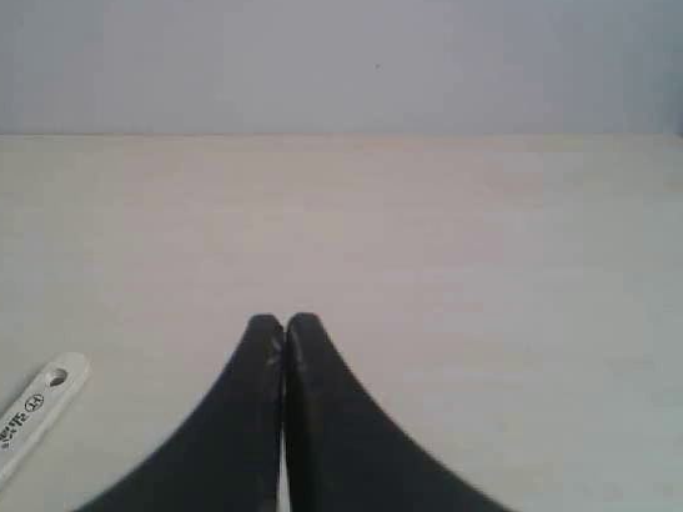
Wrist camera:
how far should the hand go to the side and up or down to be in front of the pale wooden handle near (21, 427)
(1) right: 13 centimetres, up: 16 centimetres (2) right: 13 centimetres, down: 16 centimetres (3) left: 13 centimetres, up: 16 centimetres (4) left: 13 centimetres, down: 16 centimetres
Answer: 4
For this image, determine the depth of the pale wooden handle near (21, 427).
(1) 296 centimetres (2) 142 centimetres (3) 68 centimetres (4) 33 centimetres
Answer: 4
